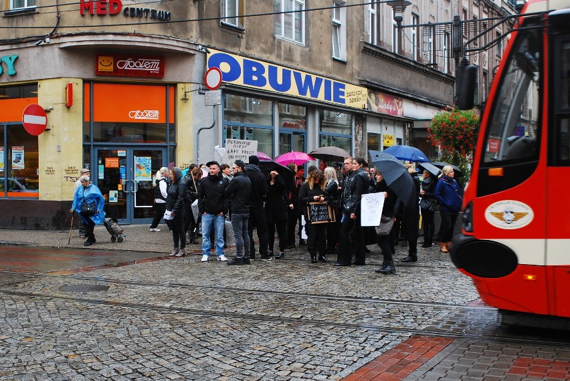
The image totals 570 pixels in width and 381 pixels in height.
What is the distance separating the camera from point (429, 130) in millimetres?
21734

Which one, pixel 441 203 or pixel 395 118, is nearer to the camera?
pixel 441 203

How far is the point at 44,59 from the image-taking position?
18219 millimetres

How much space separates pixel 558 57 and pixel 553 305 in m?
2.21

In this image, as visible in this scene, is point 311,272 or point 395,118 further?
point 395,118

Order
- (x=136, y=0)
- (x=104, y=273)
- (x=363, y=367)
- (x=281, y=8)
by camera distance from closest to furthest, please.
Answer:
(x=363, y=367) < (x=104, y=273) < (x=136, y=0) < (x=281, y=8)

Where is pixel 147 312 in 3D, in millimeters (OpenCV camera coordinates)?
(-1550, 1376, 7676)

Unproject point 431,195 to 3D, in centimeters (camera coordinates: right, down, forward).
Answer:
(302, 10, 1402)

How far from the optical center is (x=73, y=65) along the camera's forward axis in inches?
709

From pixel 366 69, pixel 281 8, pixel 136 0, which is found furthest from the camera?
pixel 366 69

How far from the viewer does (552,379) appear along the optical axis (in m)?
5.11

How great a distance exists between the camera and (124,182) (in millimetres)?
18594

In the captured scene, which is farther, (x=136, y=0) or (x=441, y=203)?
(x=136, y=0)

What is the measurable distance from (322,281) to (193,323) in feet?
10.1

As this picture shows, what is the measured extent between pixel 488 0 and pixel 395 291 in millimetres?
34584

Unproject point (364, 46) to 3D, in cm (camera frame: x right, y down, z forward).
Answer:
(309, -561, 2652)

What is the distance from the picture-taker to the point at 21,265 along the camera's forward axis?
1162 cm

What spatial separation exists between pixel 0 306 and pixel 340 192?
256 inches

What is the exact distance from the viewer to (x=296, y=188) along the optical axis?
13906 millimetres

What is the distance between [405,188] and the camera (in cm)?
1052

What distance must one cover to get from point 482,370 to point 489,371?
61 millimetres

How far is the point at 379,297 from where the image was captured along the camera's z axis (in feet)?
28.2

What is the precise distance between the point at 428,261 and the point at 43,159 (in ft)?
36.5
